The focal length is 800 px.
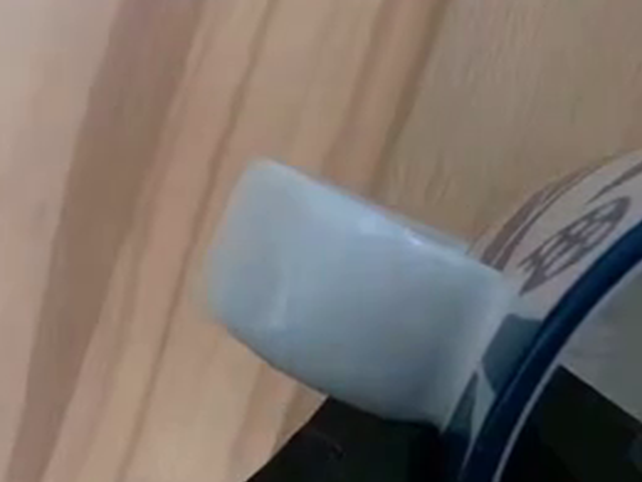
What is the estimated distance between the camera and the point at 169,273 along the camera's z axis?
1.004ft

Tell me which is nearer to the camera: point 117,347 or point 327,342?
point 327,342

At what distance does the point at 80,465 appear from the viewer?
0.313 meters

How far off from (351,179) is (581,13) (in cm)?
15.6

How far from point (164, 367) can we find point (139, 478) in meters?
0.045

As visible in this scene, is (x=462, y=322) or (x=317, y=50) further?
(x=317, y=50)

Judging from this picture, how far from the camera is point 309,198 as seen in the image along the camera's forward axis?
87mm

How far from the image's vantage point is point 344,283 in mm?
84

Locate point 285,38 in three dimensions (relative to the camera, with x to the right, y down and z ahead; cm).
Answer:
(-1.3, -7.6, 29.8)

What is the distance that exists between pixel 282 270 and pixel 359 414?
0.68 inches

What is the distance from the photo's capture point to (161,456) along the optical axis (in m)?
0.317

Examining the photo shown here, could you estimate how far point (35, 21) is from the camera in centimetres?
28.4

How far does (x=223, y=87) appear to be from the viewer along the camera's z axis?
0.976ft

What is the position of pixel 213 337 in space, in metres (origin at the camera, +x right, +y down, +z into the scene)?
(-0.040, 0.037, 0.313)

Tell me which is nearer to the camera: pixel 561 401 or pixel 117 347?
pixel 561 401

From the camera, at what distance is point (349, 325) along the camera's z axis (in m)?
0.083

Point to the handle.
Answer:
[334,305]

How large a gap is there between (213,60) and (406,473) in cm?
24.7
